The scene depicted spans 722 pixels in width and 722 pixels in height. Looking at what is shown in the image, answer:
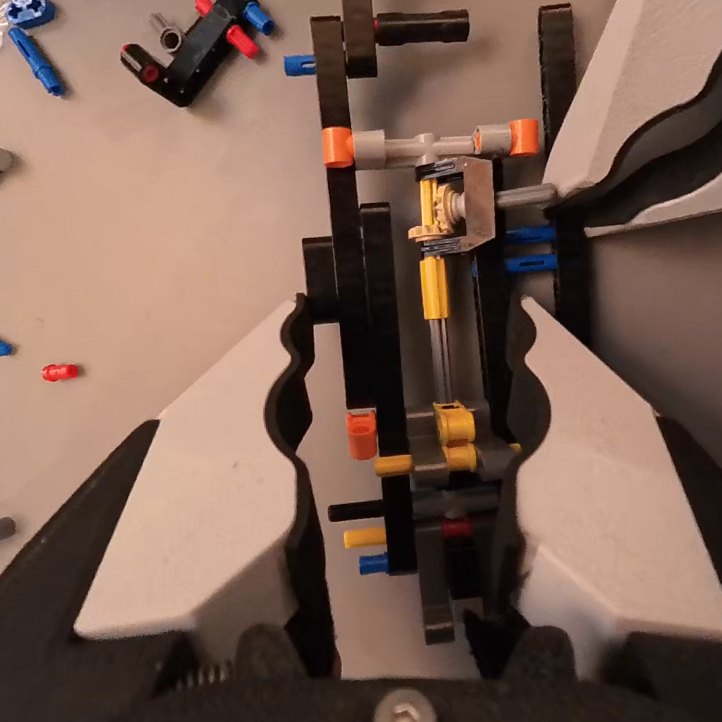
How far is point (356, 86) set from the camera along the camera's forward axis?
0.159 m

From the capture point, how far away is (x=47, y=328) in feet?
0.642

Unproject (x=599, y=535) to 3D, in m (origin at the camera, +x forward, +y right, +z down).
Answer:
(0.068, 0.032, 0.023)

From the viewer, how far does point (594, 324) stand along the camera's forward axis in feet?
0.481

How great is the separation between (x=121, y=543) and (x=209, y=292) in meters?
0.115

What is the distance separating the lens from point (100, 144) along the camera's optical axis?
0.603ft

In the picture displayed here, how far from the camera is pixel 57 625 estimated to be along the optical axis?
0.065 m

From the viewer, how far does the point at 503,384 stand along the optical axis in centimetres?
14.3

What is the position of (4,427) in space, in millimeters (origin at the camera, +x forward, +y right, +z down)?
(204, -125, 24)

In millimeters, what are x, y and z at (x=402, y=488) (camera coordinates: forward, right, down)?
(144, 12, 35)

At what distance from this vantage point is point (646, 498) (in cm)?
7.3

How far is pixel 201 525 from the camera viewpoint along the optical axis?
75 mm

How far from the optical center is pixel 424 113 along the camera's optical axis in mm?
154
